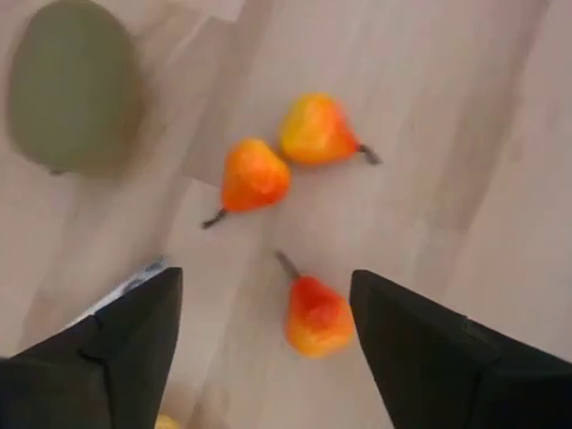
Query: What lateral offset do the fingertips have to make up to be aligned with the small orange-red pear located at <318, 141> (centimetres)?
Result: right 2.3 cm
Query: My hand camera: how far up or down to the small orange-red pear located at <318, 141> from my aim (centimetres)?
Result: up 2.9 cm
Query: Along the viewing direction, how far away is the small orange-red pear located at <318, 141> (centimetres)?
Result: approx. 16.1 cm
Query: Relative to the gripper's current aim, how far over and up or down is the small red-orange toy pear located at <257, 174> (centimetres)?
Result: left 0.2 cm / up 1.6 cm
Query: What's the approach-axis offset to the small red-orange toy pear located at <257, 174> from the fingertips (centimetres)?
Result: approx. 6.1 cm
